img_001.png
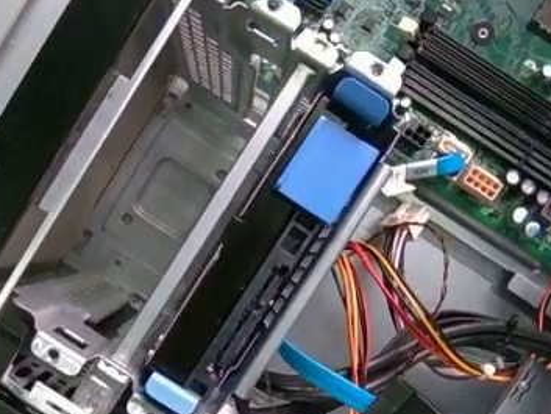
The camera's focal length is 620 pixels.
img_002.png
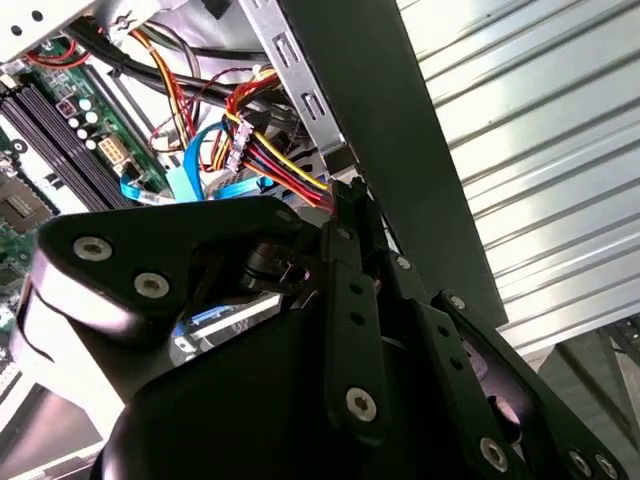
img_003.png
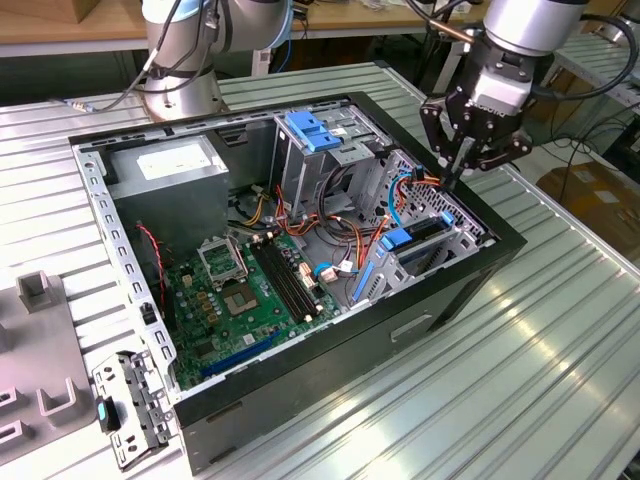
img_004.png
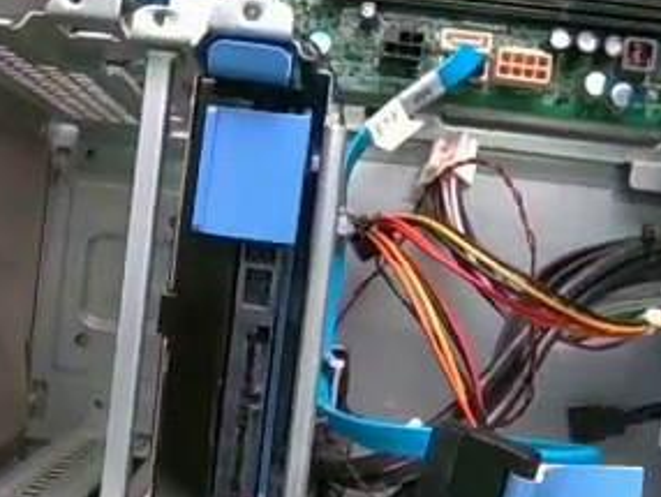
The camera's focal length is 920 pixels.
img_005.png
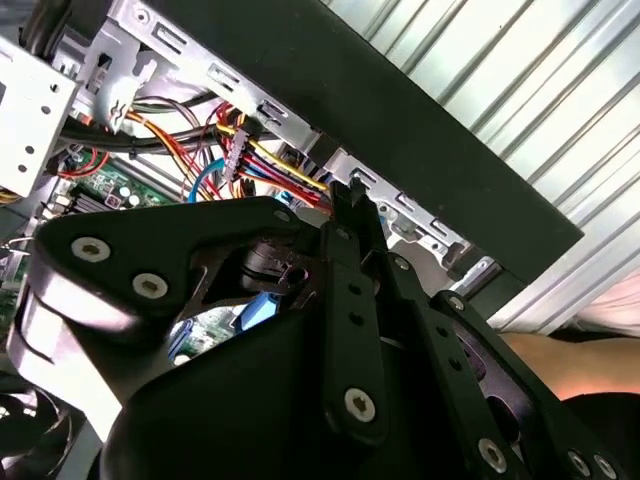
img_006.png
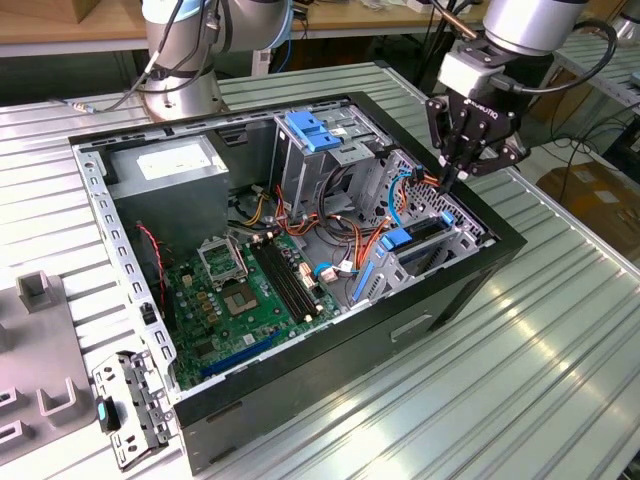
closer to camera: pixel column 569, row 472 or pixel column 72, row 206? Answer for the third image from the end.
Pixel column 569, row 472.
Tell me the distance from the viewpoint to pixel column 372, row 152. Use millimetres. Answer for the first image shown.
Approximately 191mm.
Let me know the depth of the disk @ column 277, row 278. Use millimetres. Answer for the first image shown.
Approximately 192mm.
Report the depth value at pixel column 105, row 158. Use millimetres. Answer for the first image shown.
Approximately 293mm.
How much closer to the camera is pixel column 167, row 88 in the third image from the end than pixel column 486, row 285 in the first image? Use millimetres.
155mm.
